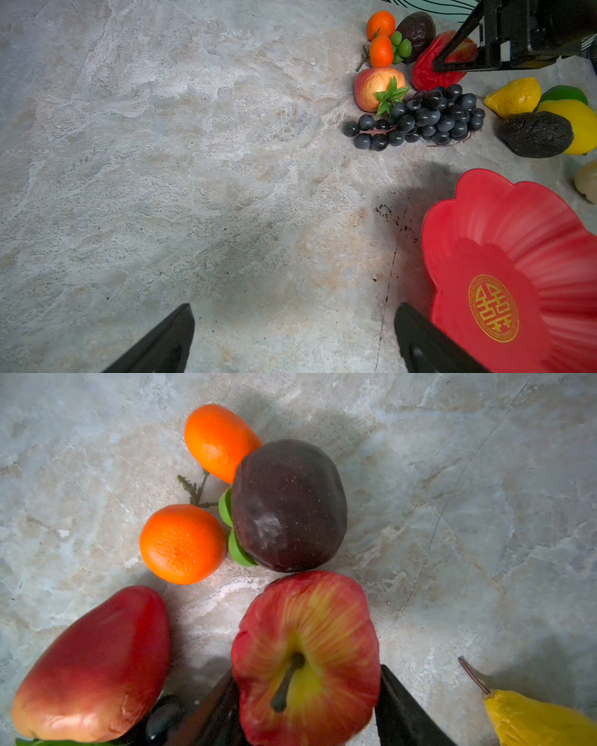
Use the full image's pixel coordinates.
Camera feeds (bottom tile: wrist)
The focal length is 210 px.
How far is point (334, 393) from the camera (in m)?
0.143
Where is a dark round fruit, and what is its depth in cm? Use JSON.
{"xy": [288, 505], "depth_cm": 8.6}
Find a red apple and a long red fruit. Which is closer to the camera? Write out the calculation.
Red apple: pixel (310, 631), depth ≈ 7.5 cm
Long red fruit: pixel (96, 664), depth ≈ 10.2 cm
Depths: 7.5 < 10.2
Closer to the camera: red apple
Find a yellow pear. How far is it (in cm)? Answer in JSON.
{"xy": [533, 722], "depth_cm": 11.1}
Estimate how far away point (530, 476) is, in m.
0.136
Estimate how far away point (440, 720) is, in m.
0.135
